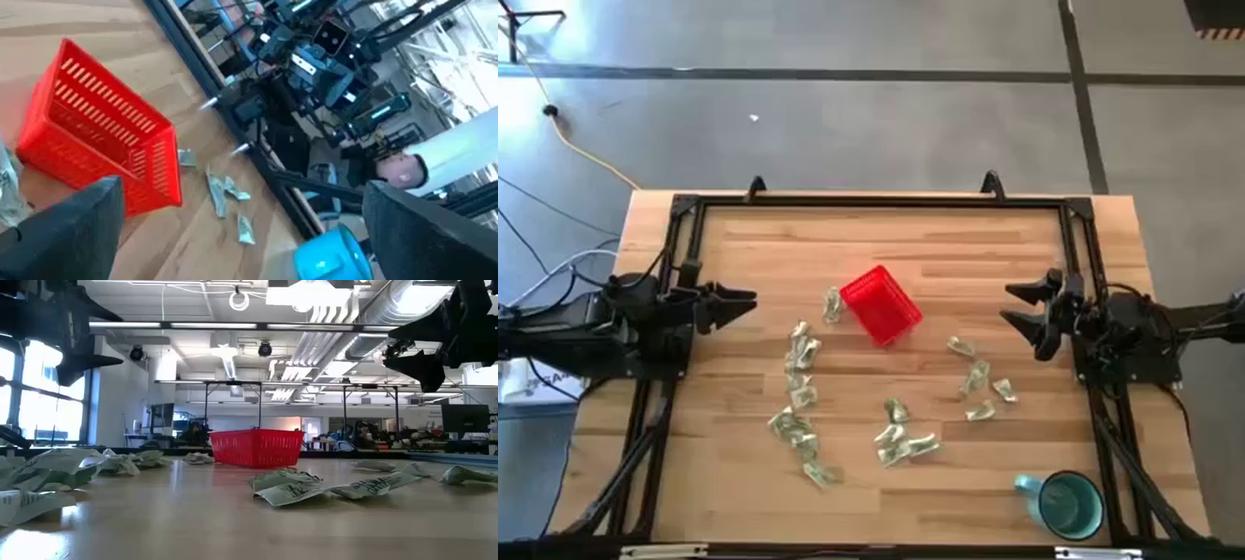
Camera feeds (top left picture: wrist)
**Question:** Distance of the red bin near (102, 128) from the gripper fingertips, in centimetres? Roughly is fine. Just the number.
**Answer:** 33

